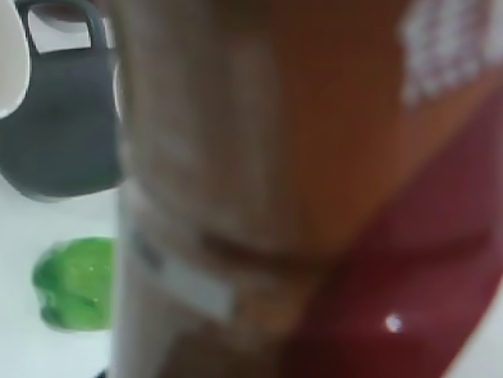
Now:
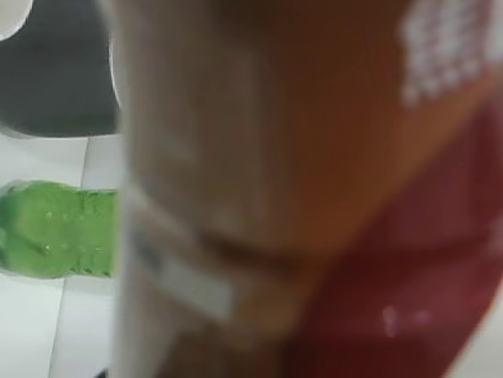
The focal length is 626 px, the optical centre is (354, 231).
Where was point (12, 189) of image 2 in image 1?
[54, 250]
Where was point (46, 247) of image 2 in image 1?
[95, 300]
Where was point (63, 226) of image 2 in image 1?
[106, 277]
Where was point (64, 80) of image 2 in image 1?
[80, 139]
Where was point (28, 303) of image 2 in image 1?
[91, 355]
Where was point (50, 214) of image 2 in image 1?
[93, 268]
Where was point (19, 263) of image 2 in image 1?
[74, 320]
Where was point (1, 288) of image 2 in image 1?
[63, 346]
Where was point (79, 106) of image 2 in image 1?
[99, 161]
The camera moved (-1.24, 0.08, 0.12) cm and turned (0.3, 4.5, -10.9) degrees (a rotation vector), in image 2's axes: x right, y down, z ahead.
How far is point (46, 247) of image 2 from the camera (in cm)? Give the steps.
Same point in image 1: (95, 300)
Lens distortion: small
Without the rotation = (95, 300) rotated by (-0.3, -4.5, 10.9) degrees = (26, 249)
Disparity in x = 26 - 46 = -20 px
Pixels from centre = 26 - 354 = -328 px
Depth = (focal length * move right - pixels from centre * move ahead) / disparity = (626 * (-1.24) - (-328) * 0.12) / (-20) = (-776.24 - (-39.36)) / (-20) = -736.88 / (-20) = 36.8 cm
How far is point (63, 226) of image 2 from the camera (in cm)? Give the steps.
Same point in image 1: (106, 277)
Lens distortion: small
Without the rotation = (106, 277) rotated by (-0.3, -4.5, 10.9) degrees = (43, 228)
Disparity in x = 43 - 63 = -20 px
Pixels from centre = 43 - 354 = -311 px
Depth = (focal length * move right - pixels from centre * move ahead) / disparity = (626 * (-1.24) - (-311) * 0.12) / (-20) = (-776.24 - (-37.32)) / (-20) = -738.92 / (-20) = 36.9 cm
